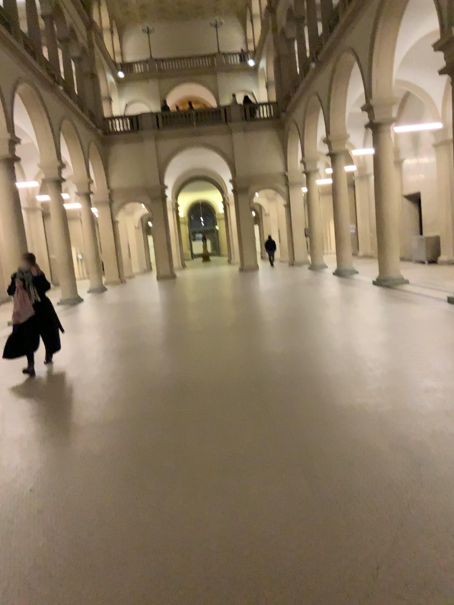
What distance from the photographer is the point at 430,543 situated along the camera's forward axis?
2.51 m

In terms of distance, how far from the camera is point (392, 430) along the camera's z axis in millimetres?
3932

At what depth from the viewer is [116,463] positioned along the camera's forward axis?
12.5ft

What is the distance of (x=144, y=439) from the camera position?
422 cm

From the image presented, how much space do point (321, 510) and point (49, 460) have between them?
222 centimetres

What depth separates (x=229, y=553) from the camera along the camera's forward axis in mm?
2574

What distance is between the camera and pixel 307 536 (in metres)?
2.66

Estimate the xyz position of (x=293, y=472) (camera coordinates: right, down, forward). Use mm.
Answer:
(452, 1189, 3377)

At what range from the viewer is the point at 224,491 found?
3.21 m

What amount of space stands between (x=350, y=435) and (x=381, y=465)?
0.55 meters

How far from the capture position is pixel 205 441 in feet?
13.3

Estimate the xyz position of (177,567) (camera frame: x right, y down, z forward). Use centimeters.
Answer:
(-24, 135, 250)

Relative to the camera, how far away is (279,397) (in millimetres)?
4973

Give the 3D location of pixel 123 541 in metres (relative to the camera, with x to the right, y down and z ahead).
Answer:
(-0.57, 1.35, 2.77)
